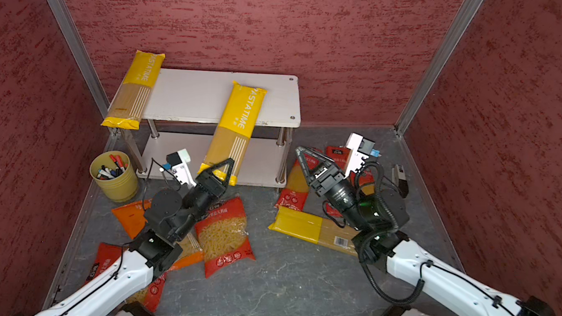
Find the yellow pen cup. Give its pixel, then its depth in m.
(113, 171), 0.980 m
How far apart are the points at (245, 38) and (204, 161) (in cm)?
48.9
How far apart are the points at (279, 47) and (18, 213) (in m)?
0.87
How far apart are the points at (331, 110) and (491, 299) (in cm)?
85.5
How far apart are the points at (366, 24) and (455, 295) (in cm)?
77.9
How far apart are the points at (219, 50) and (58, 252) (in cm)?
80.7
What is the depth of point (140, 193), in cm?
101.9
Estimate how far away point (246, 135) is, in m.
0.73
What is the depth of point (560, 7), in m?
0.65
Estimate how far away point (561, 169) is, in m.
0.64
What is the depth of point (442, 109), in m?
1.02
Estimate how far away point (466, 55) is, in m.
0.91
